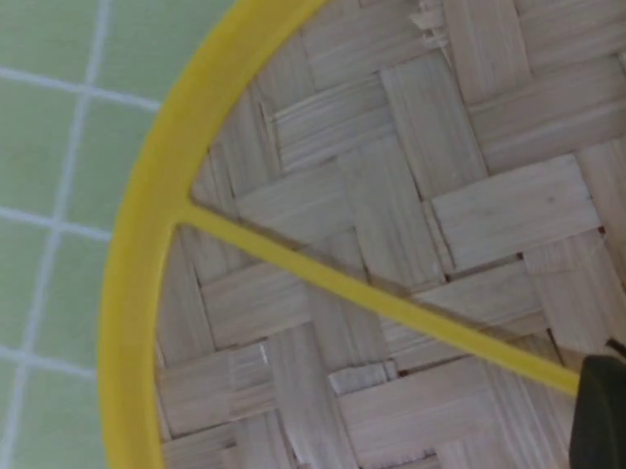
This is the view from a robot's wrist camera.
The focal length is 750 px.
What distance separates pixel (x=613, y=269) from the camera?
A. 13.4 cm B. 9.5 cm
A
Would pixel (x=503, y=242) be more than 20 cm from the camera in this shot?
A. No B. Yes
A
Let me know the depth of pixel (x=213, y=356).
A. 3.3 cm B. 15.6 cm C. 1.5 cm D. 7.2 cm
B
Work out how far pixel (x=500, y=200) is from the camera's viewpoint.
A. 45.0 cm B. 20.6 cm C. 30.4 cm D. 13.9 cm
D
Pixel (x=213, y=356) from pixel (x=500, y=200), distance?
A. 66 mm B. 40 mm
A
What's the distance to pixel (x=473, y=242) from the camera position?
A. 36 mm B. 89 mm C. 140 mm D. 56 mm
C
